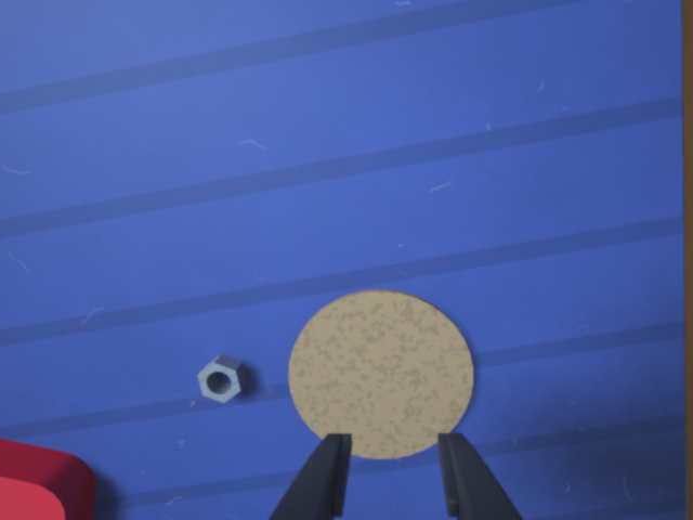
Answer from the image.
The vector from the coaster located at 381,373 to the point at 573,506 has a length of 0.136 meters.
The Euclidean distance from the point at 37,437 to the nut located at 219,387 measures 0.109 meters.
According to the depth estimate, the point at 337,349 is 0.206 meters from the camera.
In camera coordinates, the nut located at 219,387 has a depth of 0.218 meters.
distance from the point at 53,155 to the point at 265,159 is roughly 0.097 meters
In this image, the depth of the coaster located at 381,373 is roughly 0.207 meters.
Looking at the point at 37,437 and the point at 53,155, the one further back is the point at 37,437.
